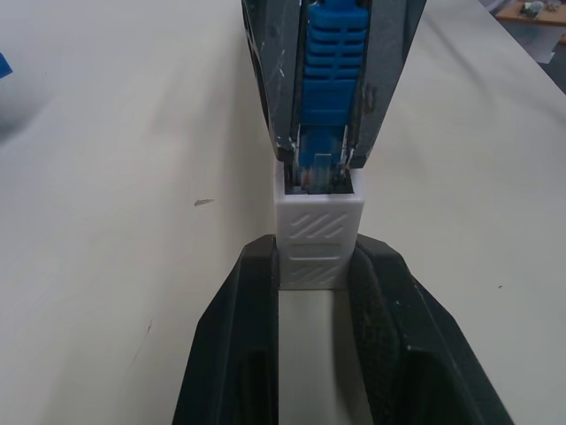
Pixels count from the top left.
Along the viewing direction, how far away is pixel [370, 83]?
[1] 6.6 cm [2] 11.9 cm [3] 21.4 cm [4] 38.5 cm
1
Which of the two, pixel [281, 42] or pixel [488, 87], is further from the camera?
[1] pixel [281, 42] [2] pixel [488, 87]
2
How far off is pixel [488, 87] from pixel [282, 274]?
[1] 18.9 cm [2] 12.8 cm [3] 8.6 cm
1
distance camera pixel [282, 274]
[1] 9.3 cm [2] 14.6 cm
1
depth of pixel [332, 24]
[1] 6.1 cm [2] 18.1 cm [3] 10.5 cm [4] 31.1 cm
1
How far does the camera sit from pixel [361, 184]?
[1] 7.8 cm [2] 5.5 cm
1
